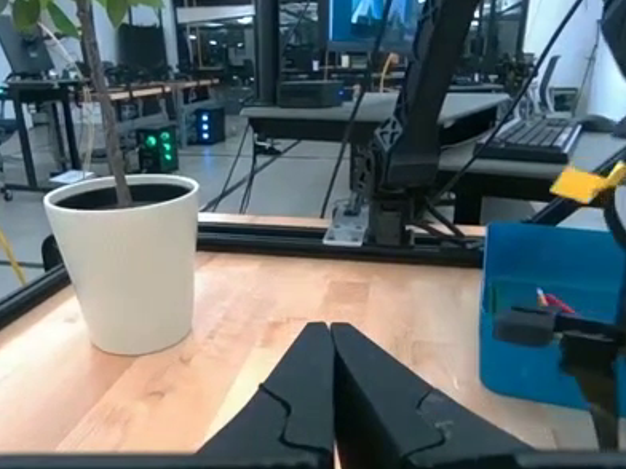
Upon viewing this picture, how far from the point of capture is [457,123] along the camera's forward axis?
107.6 centimetres

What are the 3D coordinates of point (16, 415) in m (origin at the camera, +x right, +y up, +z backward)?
(-0.220, -0.134, -0.364)

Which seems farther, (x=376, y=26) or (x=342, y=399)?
(x=376, y=26)

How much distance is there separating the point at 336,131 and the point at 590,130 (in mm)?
627

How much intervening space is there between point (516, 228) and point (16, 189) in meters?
4.734

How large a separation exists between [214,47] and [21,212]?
246.8 cm

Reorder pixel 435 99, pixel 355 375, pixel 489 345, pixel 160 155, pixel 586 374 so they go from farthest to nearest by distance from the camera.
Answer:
1. pixel 160 155
2. pixel 435 99
3. pixel 489 345
4. pixel 586 374
5. pixel 355 375

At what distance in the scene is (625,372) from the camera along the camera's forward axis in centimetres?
35.8

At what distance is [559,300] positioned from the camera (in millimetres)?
556

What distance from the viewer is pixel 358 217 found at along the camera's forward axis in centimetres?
75.8

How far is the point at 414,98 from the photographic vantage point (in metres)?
0.567

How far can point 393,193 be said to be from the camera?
662 mm

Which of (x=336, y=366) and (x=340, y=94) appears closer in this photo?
(x=336, y=366)

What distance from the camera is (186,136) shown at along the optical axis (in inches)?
213.46

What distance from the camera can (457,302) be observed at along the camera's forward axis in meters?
0.554

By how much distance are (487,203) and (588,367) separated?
703 mm

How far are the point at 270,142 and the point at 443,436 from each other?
113.3 centimetres

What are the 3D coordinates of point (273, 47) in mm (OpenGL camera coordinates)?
(-87, 408, -1142)

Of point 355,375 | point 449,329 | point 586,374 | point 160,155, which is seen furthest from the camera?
point 160,155

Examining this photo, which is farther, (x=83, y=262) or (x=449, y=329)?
(x=449, y=329)

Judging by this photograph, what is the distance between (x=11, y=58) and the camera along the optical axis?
3841 millimetres

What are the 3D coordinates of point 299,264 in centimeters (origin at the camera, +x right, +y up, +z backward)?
(-1.8, -3.8, -65.5)

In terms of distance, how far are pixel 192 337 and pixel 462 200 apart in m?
0.634
